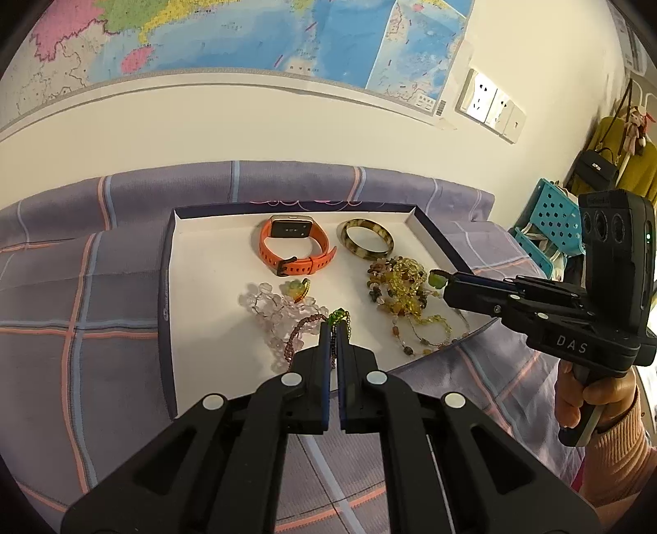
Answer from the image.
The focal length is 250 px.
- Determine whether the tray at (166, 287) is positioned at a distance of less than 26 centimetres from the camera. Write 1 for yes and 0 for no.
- 1
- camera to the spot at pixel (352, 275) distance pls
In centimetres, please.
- 24.3 centimetres.
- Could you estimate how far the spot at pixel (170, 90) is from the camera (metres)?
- 0.178 metres.
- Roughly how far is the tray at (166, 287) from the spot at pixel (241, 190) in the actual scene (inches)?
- 6.4 inches.
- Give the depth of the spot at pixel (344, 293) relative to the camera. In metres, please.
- 0.225 metres.
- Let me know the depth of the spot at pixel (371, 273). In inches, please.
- 9.6 inches.
